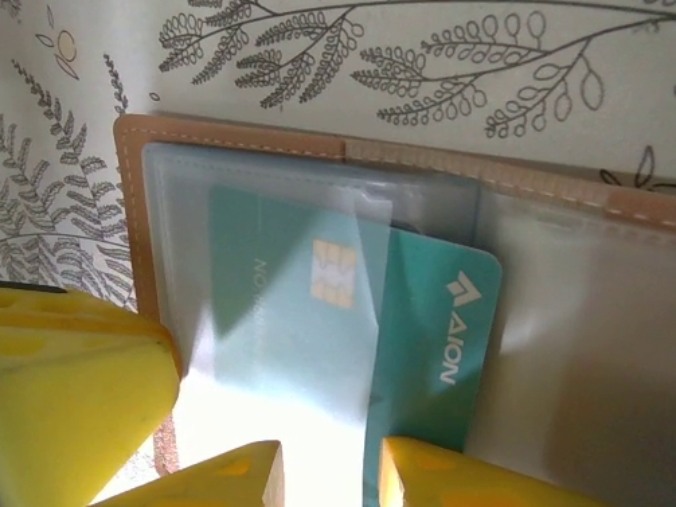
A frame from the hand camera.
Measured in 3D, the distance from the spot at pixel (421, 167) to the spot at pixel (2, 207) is 15.6 cm.
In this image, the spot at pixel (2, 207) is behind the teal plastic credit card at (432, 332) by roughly 9.1 cm.
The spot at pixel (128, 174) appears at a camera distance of 12.2 cm.
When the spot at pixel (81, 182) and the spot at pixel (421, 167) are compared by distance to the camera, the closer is the spot at pixel (421, 167).
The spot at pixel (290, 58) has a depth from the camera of 9.5 cm.
